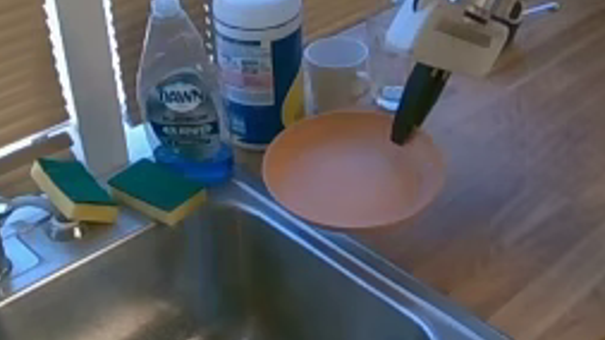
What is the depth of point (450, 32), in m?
1.048
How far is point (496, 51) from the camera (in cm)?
114.6
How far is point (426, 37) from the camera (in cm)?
101.5
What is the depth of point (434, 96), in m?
1.101
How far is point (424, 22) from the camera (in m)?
0.999
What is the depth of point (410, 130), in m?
1.095
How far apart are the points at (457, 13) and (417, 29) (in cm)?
6.6
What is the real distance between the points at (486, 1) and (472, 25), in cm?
5.0
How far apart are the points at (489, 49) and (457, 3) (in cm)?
12.1
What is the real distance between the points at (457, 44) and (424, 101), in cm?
7.6
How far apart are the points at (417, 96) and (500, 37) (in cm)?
13.5
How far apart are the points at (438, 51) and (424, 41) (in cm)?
3.8
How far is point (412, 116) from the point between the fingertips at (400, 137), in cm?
3.5
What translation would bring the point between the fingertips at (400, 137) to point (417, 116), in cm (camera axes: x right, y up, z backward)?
1.8, 2.5, 1.7
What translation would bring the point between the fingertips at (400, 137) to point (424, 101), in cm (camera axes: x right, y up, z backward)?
2.6, 4.2, 2.0
